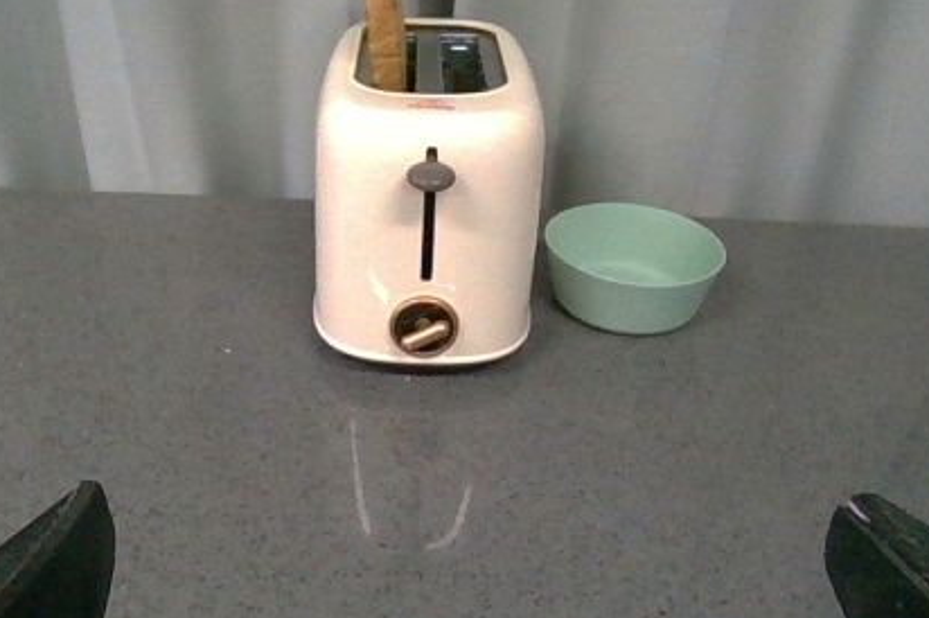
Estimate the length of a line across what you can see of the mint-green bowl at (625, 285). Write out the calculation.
True span ≈ 11.5 cm
Edges: (551, 268), (720, 268)
Apparent span = 720 − 551 = 169 px
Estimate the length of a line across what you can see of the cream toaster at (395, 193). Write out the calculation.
True span ≈ 12.3 cm
Edges: (315, 192), (539, 195)
Apparent span = √((539 − 315)² + (195 − 192)²) = 224 px
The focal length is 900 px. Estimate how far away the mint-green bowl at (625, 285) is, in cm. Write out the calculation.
Distance from the camera = focal length × true span ÷ apparent span = 900 × 11.5 ÷ 169 = 61.2 cm
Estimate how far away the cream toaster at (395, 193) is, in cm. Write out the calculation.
Distance from the camera = focal length × true span ÷ apparent span = 900 × 12.3 ÷ 224 = 49.4 cm
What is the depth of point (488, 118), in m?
0.470
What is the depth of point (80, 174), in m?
0.785
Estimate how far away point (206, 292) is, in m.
0.639
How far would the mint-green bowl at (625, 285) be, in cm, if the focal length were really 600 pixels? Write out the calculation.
Distance from the camera = focal length × true span ÷ apparent span = 600 × 11.5 ÷ 169 = 40.8 cm
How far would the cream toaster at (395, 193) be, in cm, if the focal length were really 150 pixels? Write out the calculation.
Distance from the camera = focal length × true span ÷ apparent span = 150 × 12.3 ÷ 224 = 8.2 cm
